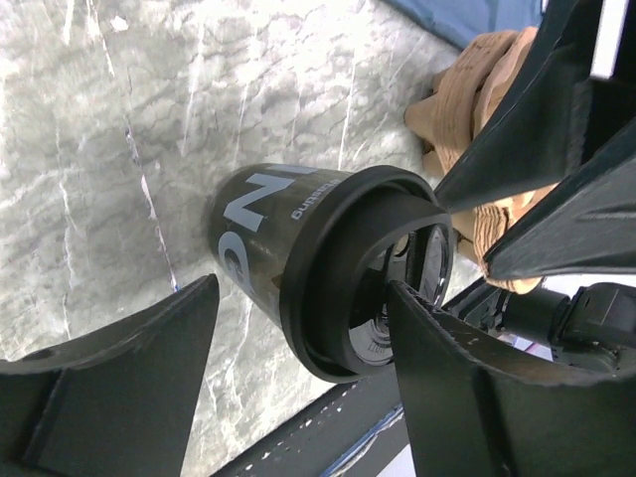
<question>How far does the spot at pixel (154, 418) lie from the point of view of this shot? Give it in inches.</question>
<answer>3.7 inches</answer>
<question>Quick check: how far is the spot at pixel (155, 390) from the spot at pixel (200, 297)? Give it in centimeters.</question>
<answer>3.8 centimeters</answer>
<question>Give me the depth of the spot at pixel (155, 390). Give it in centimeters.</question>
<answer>9.5 centimeters</answer>
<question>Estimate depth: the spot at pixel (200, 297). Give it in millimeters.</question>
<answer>128 millimeters</answer>
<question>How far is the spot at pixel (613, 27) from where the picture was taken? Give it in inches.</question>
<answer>6.2 inches</answer>
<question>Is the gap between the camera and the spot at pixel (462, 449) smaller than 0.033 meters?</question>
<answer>no</answer>
